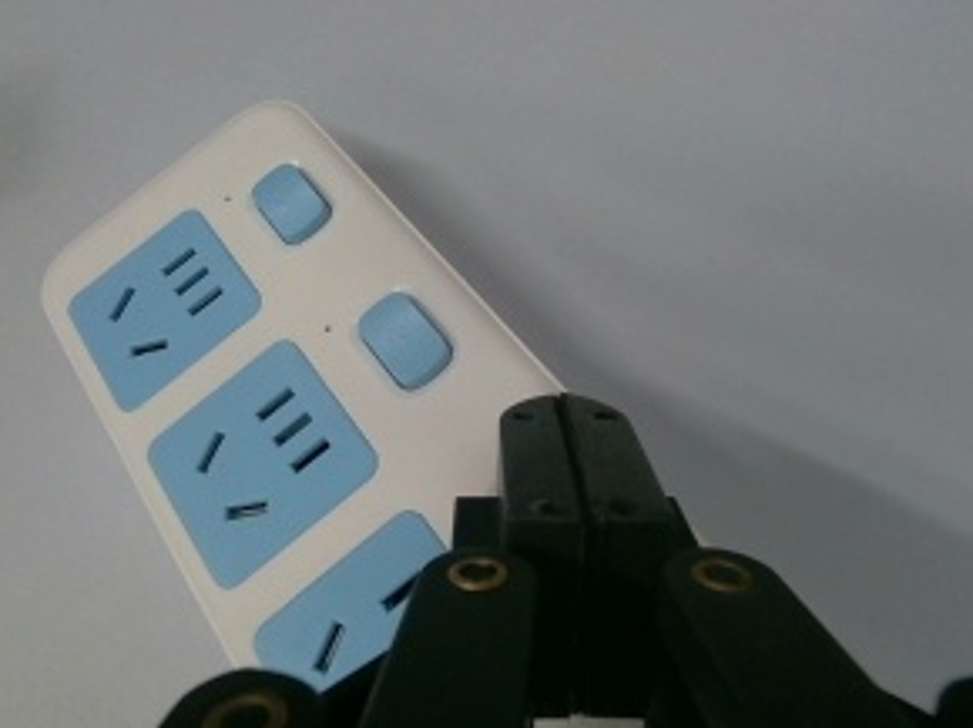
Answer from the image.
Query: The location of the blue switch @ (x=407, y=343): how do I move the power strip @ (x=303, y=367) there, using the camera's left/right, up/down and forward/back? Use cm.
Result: Right: 1.9 cm, then up: 0.4 cm, then back: 0.4 cm
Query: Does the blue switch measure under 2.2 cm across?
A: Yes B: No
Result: A
